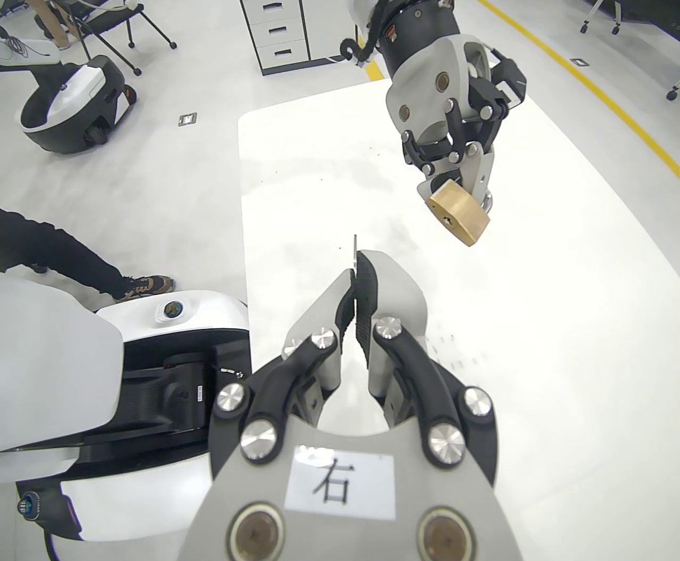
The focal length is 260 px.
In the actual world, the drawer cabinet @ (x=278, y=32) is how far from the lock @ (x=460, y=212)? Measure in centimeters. 226.9 cm
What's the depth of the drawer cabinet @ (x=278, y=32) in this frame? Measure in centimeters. 167.1 cm
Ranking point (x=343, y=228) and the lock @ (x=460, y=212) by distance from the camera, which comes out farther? Point (x=343, y=228)
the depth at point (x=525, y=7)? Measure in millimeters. 2267 mm
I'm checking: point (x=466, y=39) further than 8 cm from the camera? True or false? True
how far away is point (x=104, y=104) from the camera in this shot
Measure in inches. 61.8 in
